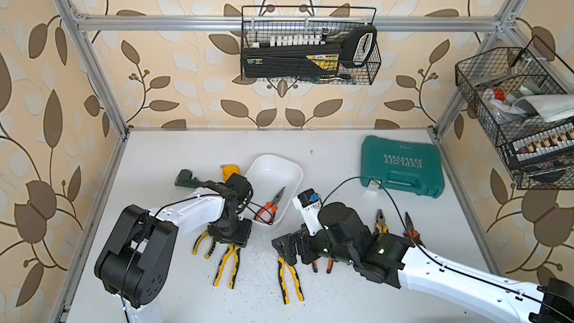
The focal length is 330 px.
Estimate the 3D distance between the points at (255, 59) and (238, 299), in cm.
61.5
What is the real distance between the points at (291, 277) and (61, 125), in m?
0.751
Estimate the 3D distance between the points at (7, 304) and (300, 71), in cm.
86.4
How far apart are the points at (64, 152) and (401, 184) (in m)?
1.013
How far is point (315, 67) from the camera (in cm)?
86.2
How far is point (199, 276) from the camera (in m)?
0.892
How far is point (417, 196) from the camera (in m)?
1.043
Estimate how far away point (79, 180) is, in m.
1.014
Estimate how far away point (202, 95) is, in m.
1.145
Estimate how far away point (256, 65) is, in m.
0.852
